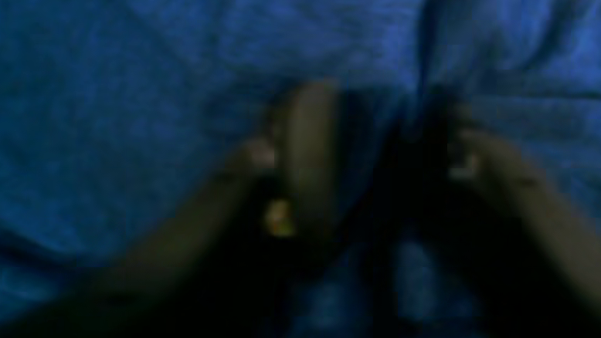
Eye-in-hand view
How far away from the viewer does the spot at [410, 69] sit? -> It's 4.2 in away.
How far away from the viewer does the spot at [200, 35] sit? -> It's 5.0 in away.
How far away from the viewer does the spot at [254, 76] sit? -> It's 4.9 in away.
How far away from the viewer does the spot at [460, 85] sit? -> It's 4.1 in away.
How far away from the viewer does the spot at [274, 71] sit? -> It's 4.8 in away.
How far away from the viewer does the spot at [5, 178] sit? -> It's 6.4 in away.
